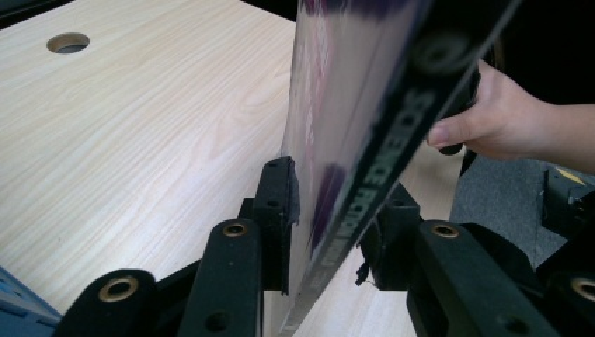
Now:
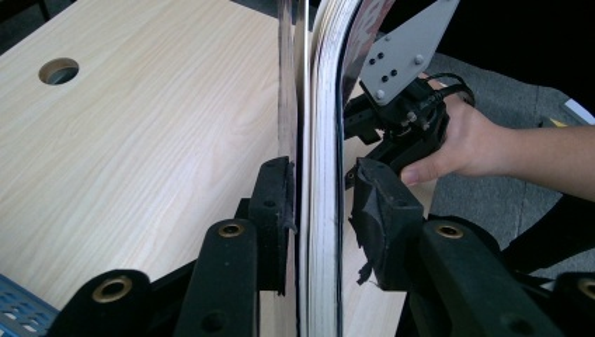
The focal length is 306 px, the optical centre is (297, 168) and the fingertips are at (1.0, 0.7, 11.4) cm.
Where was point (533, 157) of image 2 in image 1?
[576, 130]
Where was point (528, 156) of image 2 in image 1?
[569, 128]
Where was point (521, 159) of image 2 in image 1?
[562, 130]
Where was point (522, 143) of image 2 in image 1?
[561, 114]
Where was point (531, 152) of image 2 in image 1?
[572, 124]
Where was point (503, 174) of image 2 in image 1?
[539, 150]
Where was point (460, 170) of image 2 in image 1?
[495, 134]
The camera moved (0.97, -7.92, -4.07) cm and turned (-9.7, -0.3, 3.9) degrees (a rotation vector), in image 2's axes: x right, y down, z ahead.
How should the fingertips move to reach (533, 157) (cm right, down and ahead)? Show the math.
In image 1: (576, 130)
Lens distortion: small
Corrected for the turn = (576, 130) rotated by (9.7, 0.3, -3.9) degrees = (586, 55)
Parallax in y = 55 - 157 = -102 px
Pixels from centre = 55 - 168 = -113 px
Depth = (focal length × move down - pixels from centre × move ahead) / parallax = (306 × (-7.92) - (-113) × (-4.07)) / (-102) = (-2423.52 - 459.91) / (-102) = -2883.43 / (-102) = 28.3 cm
Right of the camera ≈ 22.2 cm
Down from the camera ≈ -1.0 cm
From the fingertips = (right, down, depth) - fingertips = (22.2, -1.0, 28.3) - (1.0, 0.7, 11.4) = (21.2, -1.7, 16.9) cm
Would the fingertips close on that exact spot? no
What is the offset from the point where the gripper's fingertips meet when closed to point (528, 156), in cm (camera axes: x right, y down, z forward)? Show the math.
In image 1: (569, 128)
Lens distortion: small
Corrected for the turn = (569, 128) rotated by (9.7, 0.3, -3.9) degrees = (578, 54)
Parallax in y = 54 - 156 = -102 px
Pixels from centre = 54 - 168 = -114 px
Depth = (focal length × move down - pixels from centre × move ahead) / parallax = (306 × (-7.92) - (-114) × (-4.07)) / (-102) = (-2423.52 - 463.98) / (-102) = -2887.5 / (-102) = 28.3 cm
Right of the camera ≈ 21.7 cm
Down from the camera ≈ -1.1 cm
From the fingertips = (right, down, depth) - fingertips = (21.7, -1.1, 28.3) - (1.0, 0.7, 11.4) = (20.7, -1.8, 16.9) cm
Would the fingertips close on that exact spot? no
